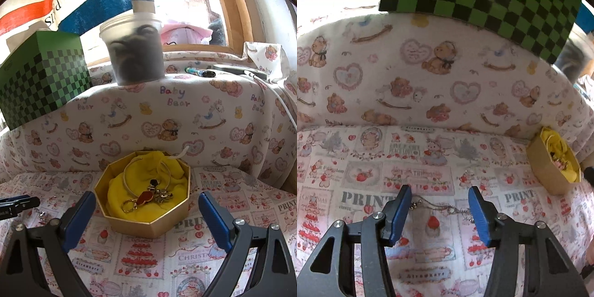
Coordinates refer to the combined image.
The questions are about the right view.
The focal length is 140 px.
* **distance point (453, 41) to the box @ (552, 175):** 21.0 centimeters
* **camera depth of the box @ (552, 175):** 16.0 centimeters
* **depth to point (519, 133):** 22.2 centimeters
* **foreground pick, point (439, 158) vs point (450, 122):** point (439, 158)
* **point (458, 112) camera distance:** 17.4 centimeters
